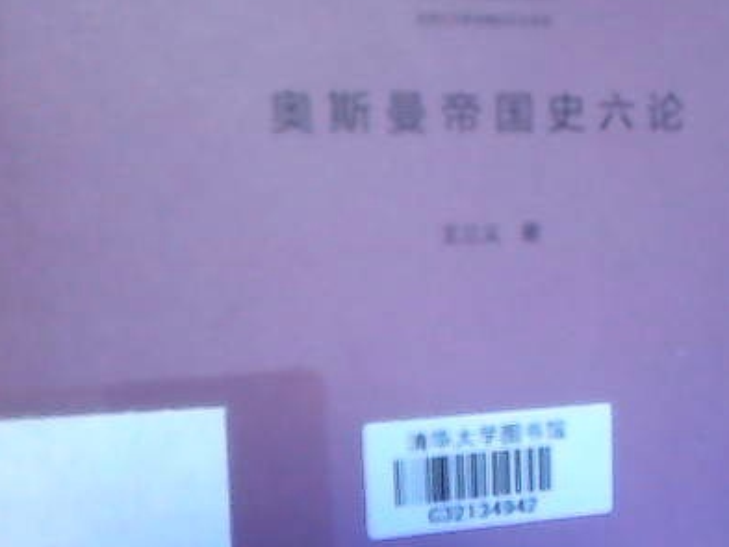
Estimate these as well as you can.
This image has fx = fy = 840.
How much distance separates the camera from the spot at pixel (240, 275), in cm?
12.3cm
8cm — is the spot at pixel (268, 484) closer than that to the camera?
no
Kindly provide the distance between the spot at pixel (331, 334) and the spot at pixel (601, 303). Report lengths in cm.
4.4cm
the camera and the spot at pixel (331, 334) more than 20cm apart?
no
